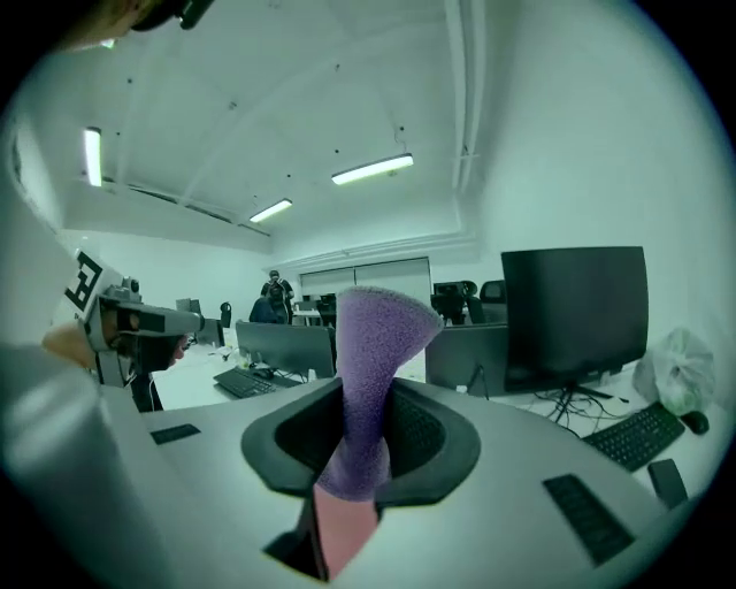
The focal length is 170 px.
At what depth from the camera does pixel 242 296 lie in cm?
385.3

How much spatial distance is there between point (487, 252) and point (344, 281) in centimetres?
316.7

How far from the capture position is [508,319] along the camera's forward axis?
1.193ft

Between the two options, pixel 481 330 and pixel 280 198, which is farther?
pixel 280 198

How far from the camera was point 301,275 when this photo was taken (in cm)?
485.7

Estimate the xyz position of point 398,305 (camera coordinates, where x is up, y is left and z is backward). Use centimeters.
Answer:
(-0.8, -1.7, -9.4)

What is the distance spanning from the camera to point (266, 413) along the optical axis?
0.054 meters

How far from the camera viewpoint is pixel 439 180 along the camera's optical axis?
2909mm

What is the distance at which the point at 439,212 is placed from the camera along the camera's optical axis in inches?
115.74

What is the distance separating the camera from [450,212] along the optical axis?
2863 millimetres

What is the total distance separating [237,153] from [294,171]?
41.57 inches

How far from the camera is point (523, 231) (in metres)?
1.363

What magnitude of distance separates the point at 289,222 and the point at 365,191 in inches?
95.54

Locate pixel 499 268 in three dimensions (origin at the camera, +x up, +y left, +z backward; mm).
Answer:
(316, -1925, -2148)

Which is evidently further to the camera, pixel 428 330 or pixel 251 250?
pixel 251 250

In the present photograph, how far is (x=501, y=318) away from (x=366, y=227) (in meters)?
3.053

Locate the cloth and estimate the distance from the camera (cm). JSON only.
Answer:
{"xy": [375, 379], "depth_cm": 7.9}

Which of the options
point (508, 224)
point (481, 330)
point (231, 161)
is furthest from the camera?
point (231, 161)
